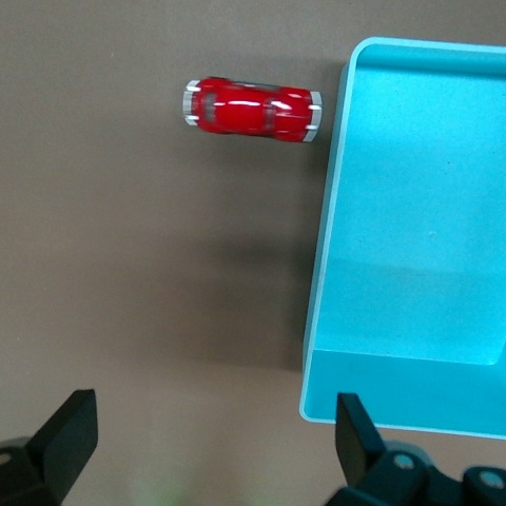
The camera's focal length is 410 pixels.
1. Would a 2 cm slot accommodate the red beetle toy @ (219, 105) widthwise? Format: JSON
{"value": false}
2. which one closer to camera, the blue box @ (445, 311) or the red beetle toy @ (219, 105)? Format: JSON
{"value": "red beetle toy"}
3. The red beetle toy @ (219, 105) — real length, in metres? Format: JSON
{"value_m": 0.114}
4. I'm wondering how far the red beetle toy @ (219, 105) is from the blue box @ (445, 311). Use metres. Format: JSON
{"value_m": 0.318}
